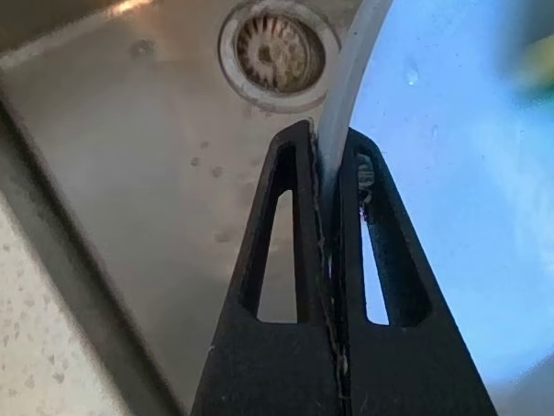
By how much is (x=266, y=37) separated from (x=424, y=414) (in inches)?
20.17

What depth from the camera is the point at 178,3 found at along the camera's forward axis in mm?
543

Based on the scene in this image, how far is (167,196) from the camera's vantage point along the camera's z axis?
1.633 ft

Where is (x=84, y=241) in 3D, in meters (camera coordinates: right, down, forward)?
(-0.151, 0.026, 0.474)

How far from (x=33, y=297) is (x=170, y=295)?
23.1 cm

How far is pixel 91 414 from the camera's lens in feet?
0.81

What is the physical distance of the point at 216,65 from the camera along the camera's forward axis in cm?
53.4

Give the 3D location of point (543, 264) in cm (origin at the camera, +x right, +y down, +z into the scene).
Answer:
(8.4, 1.7, 19.1)

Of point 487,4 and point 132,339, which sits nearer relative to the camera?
point 487,4

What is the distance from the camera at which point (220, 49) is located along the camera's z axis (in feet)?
1.77

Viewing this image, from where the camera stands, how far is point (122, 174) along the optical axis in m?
0.49

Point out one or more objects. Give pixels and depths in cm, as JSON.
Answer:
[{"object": "round strainer drain", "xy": [276, 50], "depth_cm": 55.2}]

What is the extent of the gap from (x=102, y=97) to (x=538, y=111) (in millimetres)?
407

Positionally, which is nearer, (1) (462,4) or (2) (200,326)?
(1) (462,4)

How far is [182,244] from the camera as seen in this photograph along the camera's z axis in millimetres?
492

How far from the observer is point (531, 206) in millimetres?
182

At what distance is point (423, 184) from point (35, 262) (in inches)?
6.89
